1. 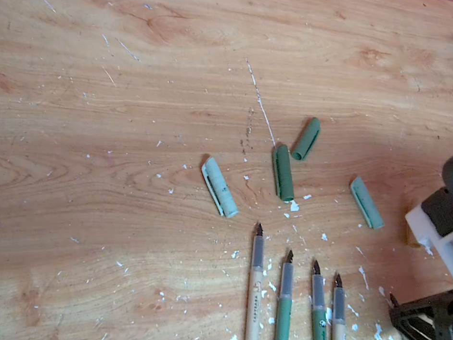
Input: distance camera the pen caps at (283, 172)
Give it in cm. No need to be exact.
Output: 34
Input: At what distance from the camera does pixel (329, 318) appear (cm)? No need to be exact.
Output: 31
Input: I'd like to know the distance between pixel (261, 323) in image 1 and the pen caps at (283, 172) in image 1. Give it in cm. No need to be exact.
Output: 14
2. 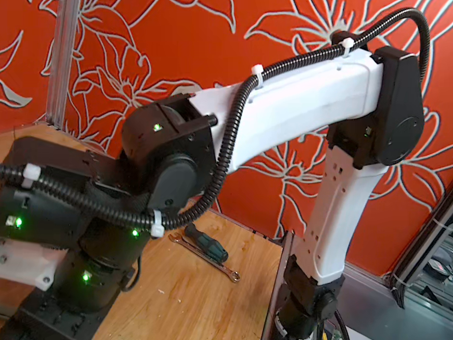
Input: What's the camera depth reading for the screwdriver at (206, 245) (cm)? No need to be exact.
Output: 65
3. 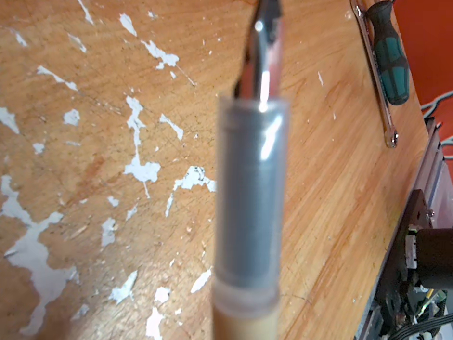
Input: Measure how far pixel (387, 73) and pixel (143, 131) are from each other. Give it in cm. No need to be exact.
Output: 32
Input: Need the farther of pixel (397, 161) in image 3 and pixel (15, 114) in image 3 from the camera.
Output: pixel (397, 161) in image 3
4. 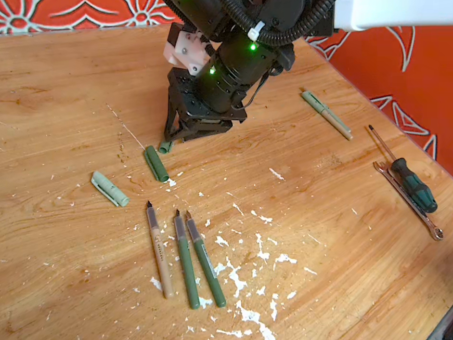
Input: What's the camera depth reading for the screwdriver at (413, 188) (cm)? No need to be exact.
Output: 57
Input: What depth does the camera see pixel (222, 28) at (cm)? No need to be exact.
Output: 34
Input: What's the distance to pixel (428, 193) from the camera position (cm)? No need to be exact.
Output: 56
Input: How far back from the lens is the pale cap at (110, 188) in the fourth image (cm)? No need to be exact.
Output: 42
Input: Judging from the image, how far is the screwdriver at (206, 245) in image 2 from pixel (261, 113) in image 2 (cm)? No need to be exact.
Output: 42
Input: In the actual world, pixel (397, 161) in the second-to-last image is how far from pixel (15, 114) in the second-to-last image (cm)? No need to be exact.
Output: 40
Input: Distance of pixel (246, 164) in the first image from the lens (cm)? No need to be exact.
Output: 34
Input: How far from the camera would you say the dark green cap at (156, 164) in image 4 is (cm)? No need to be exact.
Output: 46
